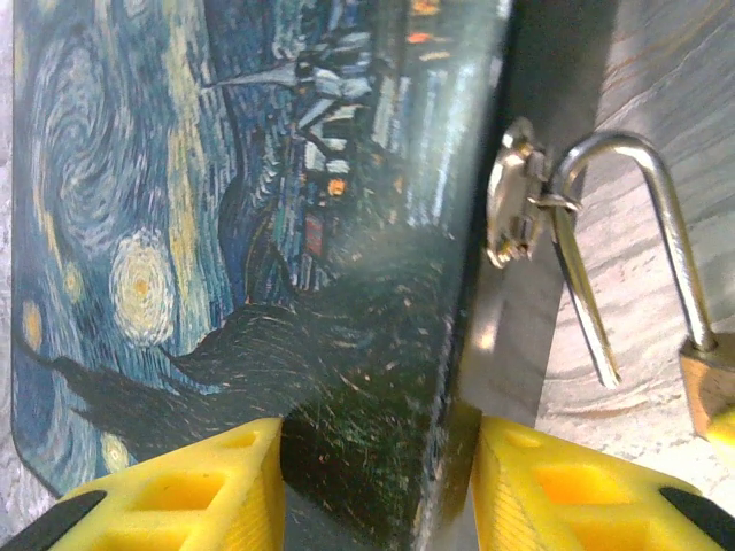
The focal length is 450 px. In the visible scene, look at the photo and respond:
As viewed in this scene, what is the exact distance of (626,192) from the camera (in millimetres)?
128

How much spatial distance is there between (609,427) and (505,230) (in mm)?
98

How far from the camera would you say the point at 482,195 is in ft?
0.216

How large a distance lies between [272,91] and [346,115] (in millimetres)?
19

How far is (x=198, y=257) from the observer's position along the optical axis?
0.337 ft

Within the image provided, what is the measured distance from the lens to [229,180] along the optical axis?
9.5cm

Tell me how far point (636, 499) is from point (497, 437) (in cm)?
2.4

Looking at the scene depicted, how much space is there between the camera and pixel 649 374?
0.420 ft

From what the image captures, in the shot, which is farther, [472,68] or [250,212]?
[250,212]

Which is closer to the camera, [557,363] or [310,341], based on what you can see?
[310,341]

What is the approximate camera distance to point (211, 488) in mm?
71

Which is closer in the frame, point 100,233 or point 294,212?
point 294,212

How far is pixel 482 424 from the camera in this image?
85 mm

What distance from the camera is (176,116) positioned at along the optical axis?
104 mm

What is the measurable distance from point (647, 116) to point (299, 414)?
0.398ft

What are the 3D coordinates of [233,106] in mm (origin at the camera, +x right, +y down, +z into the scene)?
(-29, -35, 92)

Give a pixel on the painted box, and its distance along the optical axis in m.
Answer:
(231, 230), 0.095 m

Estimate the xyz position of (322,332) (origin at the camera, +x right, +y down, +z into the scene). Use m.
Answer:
(-0.009, 0.010, 0.083)
